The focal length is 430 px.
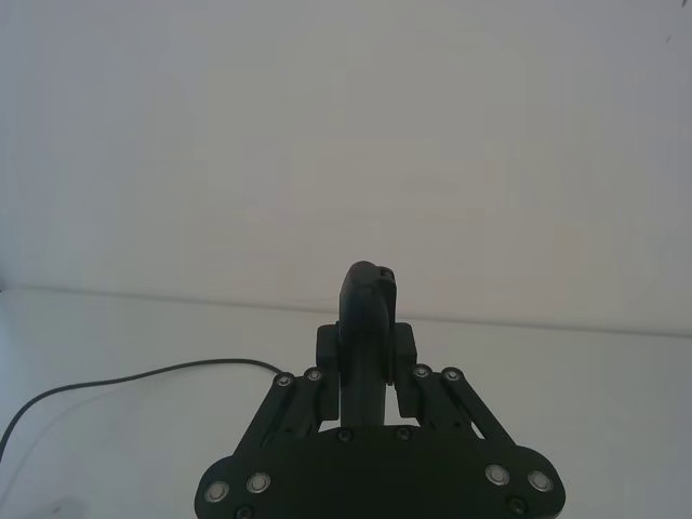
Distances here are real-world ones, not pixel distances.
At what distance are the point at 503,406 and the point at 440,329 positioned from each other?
0.470ft

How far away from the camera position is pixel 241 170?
0.515 m

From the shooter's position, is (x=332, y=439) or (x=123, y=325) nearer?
(x=332, y=439)

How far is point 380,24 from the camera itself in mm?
405

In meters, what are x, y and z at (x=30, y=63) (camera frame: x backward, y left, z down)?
(-0.525, 0.395, -0.245)

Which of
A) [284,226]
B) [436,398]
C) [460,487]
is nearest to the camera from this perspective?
[460,487]

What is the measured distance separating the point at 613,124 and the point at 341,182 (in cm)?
27.4

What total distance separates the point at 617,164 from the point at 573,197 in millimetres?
47

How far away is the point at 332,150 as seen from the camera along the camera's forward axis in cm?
47.2

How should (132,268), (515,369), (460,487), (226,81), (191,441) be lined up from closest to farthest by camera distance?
1. (460,487)
2. (191,441)
3. (515,369)
4. (226,81)
5. (132,268)

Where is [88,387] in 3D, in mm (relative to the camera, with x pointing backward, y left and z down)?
(-451, 279, 137)

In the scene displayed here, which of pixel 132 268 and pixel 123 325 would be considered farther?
pixel 132 268

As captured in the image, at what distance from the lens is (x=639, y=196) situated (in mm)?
408

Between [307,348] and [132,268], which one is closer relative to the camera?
[307,348]

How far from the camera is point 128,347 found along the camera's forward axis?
523 millimetres

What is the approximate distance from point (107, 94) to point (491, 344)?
1.772 feet

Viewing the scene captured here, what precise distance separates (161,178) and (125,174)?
0.056 metres

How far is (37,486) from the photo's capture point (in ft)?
1.117

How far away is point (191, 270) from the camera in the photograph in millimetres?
615

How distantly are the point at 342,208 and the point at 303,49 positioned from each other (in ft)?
0.571

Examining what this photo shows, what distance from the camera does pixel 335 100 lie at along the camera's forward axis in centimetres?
44.6

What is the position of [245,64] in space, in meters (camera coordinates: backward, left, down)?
(-0.456, 0.110, -0.211)

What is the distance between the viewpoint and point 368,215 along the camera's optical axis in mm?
497
